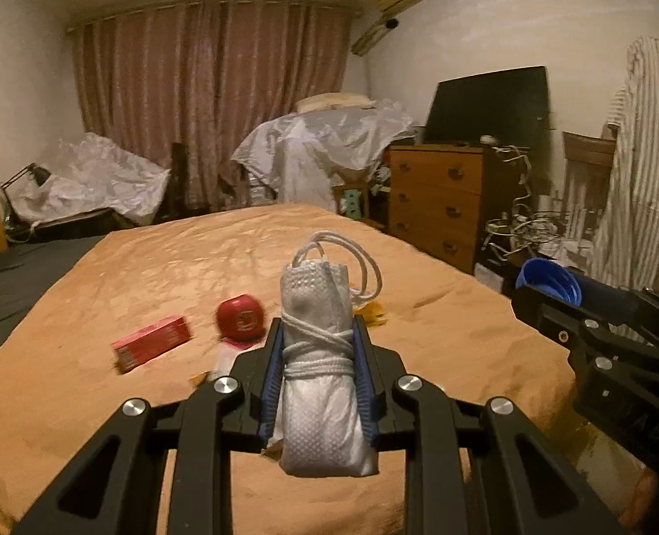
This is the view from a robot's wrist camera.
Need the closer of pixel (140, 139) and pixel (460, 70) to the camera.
Pixel (460, 70)

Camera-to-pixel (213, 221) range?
1.25 m

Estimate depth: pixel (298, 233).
1.00 m

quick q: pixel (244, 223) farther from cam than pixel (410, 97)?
No

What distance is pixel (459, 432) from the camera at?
0.07 m

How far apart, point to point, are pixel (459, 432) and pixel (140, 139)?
2.79 m

